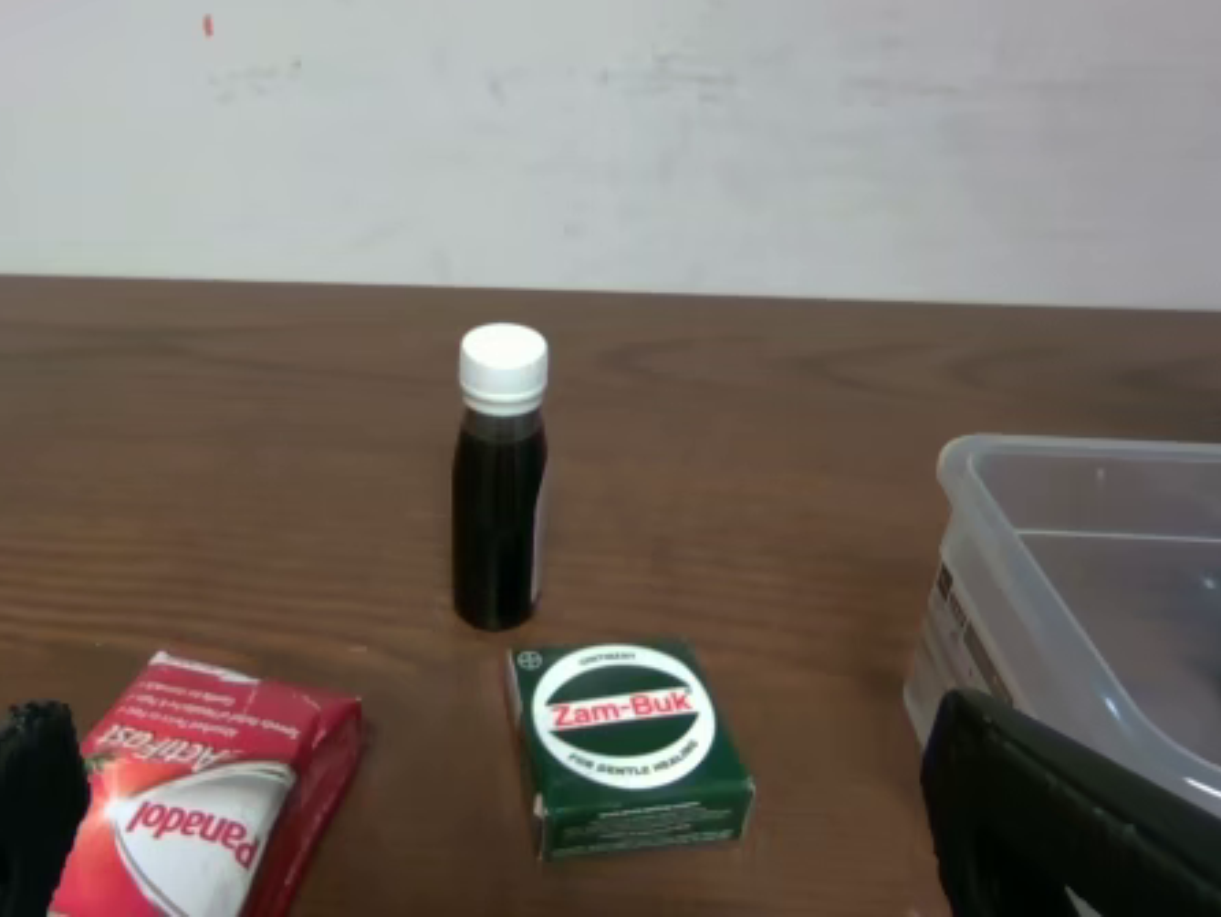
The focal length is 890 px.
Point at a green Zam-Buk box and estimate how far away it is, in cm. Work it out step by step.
Position in the image: (636, 778)
Edges: (621, 645), (642, 846)
Size in pixels = √((642 − 621)² + (846 − 645)²) = 202 px
Physical size ≈ 6.2 cm
Depth = focal length × physical size ÷ size in pixels = 890 × 6.2 ÷ 202 = 27.3 cm
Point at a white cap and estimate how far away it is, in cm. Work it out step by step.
Position in the image: (505, 354)
Edges: (503, 324), (503, 414)
Size in pixels = 414 − 324 = 90 px
Physical size ≈ 3.1 cm
Depth = focal length × physical size ÷ size in pixels = 890 × 3.1 ÷ 90 = 30.7 cm
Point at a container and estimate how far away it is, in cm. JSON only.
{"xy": [1142, 557], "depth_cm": 28.5}
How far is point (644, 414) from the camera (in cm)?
48.1
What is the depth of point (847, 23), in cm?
51.7
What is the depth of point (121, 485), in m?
0.423
